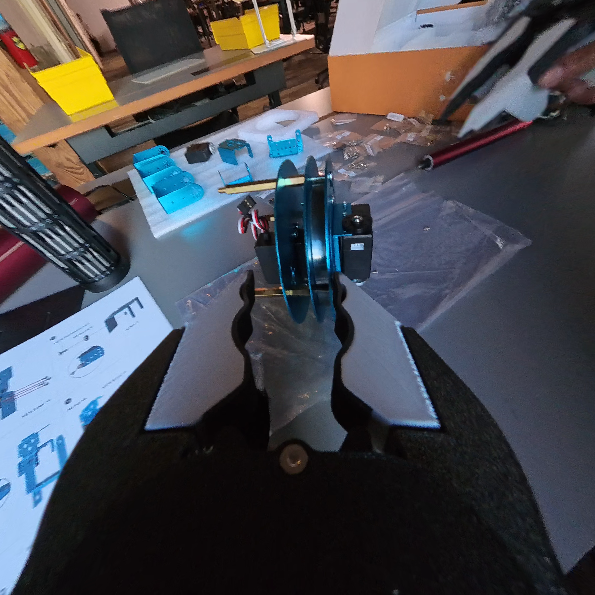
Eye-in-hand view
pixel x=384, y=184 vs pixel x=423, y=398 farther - pixel x=384, y=184
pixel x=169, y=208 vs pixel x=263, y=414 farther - pixel x=169, y=208
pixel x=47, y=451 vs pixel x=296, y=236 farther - pixel x=47, y=451
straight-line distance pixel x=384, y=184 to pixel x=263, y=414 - 0.31 meters
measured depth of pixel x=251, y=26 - 1.09 meters
